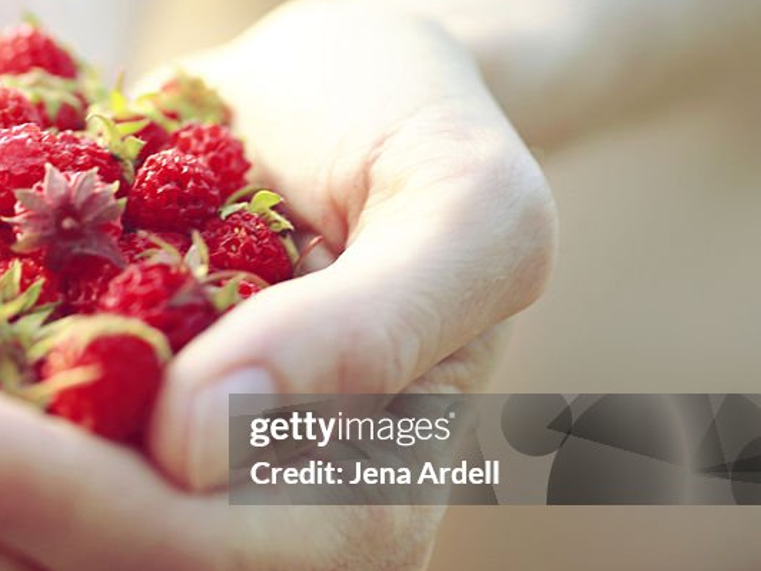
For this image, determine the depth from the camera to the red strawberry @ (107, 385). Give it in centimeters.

It's roughly 22.9 cm from the lens.

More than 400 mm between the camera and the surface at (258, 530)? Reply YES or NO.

NO

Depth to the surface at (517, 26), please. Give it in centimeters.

Around 34.1 cm.

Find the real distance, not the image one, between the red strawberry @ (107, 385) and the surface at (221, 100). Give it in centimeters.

roughly 10.2 cm

